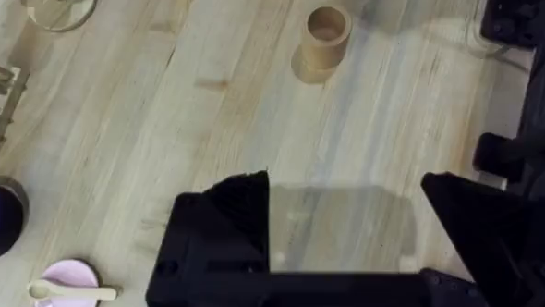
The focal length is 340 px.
Question: pixel (53, 15) or pixel (506, 186) nearer to camera
Answer: Pixel (506, 186).

Question: So how far away from us is pixel (83, 252) in this picture? Give it in mm.
Answer: 415 millimetres.

Question: Give me the range from the camera to pixel (72, 130). Give it in mm.
Answer: 448 millimetres.

Question: does pixel (274, 212) sit further than 800 millimetres away from the lens
True or false?
Answer: False.

